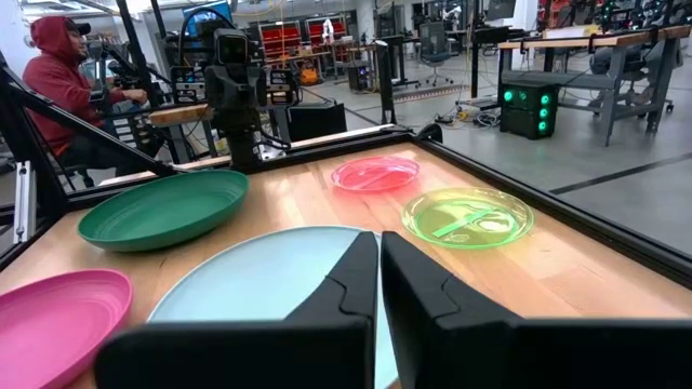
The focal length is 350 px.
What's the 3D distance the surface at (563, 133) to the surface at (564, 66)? 0.67 meters
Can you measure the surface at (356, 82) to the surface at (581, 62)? 2.59 meters
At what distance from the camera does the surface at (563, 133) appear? 3.22 meters
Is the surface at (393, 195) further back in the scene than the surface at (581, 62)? No
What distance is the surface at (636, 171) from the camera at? 2.34 meters
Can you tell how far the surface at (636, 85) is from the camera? 3.10 meters
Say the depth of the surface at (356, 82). 4.82 meters
